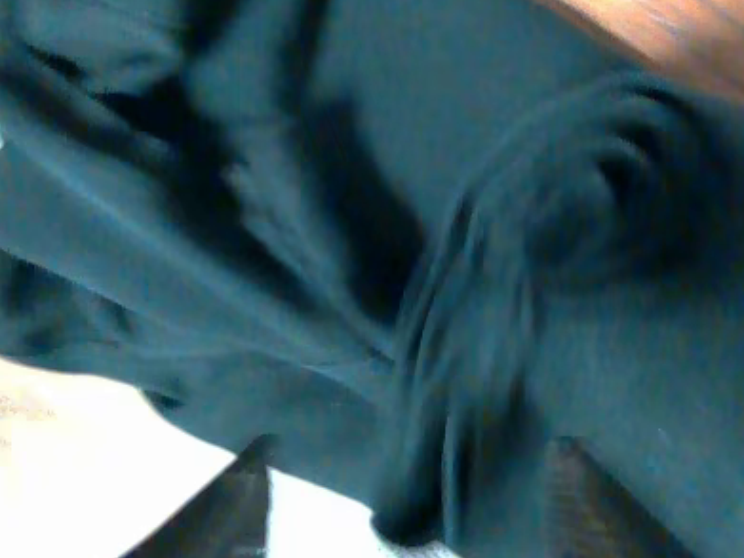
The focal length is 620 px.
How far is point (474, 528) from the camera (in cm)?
18.5
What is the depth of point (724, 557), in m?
0.166
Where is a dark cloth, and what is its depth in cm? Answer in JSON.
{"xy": [360, 214], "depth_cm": 18.0}
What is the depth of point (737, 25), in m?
0.172
